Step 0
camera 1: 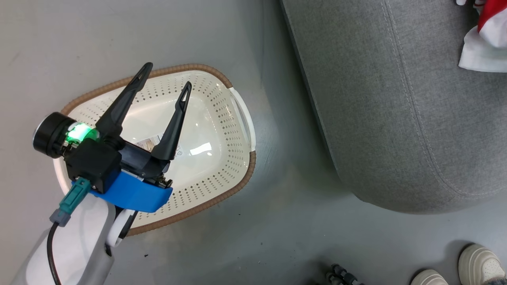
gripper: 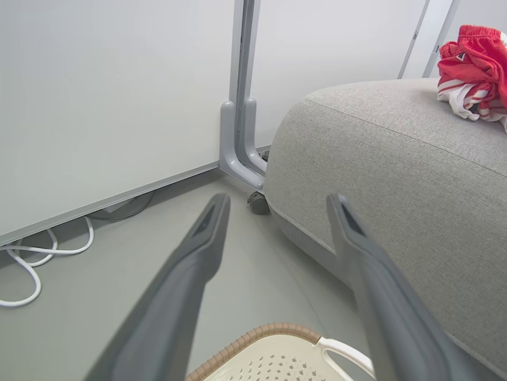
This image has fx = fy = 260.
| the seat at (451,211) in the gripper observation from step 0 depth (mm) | 267 |
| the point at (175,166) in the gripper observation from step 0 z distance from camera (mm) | 638 |
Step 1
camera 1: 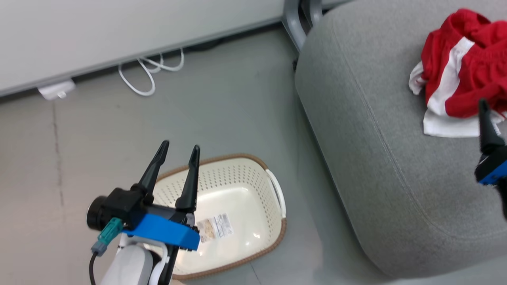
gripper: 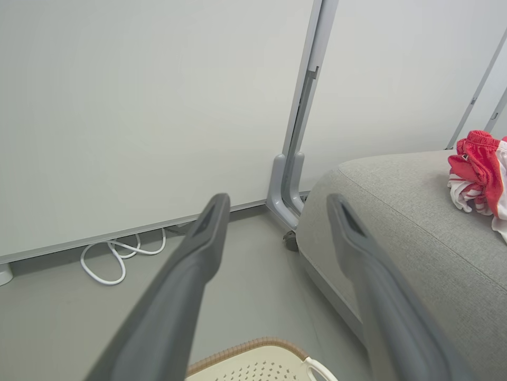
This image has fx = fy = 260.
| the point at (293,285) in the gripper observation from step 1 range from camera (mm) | 679 |
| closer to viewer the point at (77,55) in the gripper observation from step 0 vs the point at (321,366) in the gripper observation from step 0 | point at (321,366) in the gripper observation from step 0 |
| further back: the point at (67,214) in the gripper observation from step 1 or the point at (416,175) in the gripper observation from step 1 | point at (67,214) in the gripper observation from step 1 |
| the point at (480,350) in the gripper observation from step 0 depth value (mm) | 281 |
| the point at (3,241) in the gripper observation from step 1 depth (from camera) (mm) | 553 |
